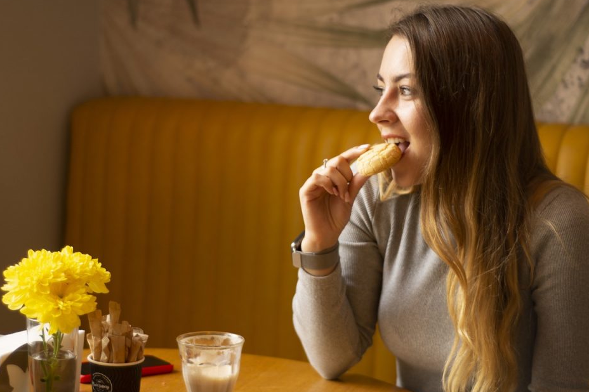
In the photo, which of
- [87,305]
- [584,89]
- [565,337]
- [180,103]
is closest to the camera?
[87,305]

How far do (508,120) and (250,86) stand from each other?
4.50 ft

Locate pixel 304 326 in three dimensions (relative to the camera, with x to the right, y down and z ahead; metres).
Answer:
(0.02, 0.28, 1.62)

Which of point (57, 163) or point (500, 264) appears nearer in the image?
point (500, 264)

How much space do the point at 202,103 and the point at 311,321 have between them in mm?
1299

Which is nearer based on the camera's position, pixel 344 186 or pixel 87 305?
pixel 87 305

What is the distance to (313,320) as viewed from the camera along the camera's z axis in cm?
158

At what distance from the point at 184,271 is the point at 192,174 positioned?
330 mm

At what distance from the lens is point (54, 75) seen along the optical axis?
9.10 ft

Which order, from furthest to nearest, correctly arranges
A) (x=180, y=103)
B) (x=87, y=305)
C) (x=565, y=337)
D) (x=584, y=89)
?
(x=180, y=103)
(x=584, y=89)
(x=565, y=337)
(x=87, y=305)

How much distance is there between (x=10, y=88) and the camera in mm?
2570

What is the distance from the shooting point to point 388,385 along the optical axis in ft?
4.86

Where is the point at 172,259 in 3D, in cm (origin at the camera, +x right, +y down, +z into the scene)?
(-42, 22, 264)

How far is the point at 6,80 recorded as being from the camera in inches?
100

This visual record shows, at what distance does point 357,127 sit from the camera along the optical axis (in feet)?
7.76

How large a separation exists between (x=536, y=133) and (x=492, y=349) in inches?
18.2

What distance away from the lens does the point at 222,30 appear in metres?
2.78

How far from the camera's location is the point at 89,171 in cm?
277

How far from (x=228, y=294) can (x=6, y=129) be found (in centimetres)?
93

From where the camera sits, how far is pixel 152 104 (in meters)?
2.74

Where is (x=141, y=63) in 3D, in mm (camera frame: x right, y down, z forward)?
(-582, -504, 2928)

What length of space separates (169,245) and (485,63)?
1461 mm

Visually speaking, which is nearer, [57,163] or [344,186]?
[344,186]
